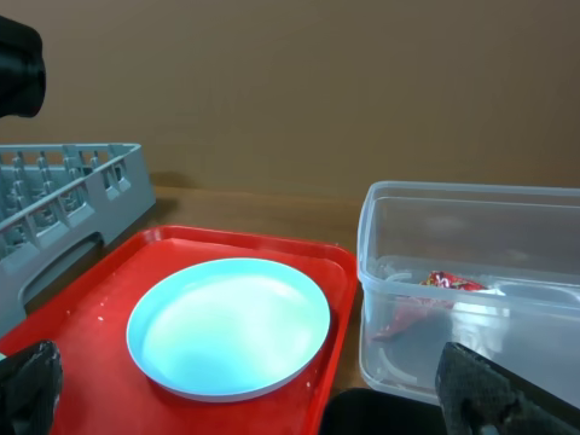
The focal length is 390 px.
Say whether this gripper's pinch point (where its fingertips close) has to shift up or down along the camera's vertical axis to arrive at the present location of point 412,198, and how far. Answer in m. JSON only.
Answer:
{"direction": "up", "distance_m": 0.053}

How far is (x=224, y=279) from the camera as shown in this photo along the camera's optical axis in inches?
16.79

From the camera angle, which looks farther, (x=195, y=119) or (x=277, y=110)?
(x=195, y=119)

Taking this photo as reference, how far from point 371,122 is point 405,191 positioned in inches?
8.14

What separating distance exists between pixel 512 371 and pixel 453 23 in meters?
0.415

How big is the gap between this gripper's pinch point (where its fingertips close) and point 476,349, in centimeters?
21.9

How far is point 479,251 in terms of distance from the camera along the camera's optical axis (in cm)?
41.6

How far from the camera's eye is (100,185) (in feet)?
1.637

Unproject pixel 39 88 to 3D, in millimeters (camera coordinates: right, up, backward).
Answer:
(-191, 98, -279)

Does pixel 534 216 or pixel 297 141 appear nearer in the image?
pixel 534 216

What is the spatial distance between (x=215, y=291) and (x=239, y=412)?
14.8 centimetres

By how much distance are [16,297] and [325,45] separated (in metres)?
0.494

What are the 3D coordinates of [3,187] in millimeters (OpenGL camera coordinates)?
(-488, 50, -616)

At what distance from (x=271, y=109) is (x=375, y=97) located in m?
0.154

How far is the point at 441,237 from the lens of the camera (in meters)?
0.418

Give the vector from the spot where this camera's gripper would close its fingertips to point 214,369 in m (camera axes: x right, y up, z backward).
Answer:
(-0.053, -0.091, -0.225)

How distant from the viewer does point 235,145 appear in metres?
0.646

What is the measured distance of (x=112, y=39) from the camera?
2.030 ft

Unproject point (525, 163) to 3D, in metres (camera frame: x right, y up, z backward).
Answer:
(0.308, 0.071, -0.549)

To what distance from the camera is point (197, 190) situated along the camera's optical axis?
0.692 m

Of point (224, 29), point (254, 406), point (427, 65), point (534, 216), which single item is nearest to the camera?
point (254, 406)

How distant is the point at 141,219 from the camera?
589 mm

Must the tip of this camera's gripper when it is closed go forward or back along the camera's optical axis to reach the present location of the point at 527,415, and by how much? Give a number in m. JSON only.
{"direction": "back", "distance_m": 0.024}

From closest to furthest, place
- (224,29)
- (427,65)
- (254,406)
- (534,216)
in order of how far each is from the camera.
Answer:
(254,406) → (534,216) → (427,65) → (224,29)

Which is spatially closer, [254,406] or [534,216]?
[254,406]

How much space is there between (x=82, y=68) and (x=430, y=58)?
56.5 centimetres

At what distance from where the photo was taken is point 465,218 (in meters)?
0.400
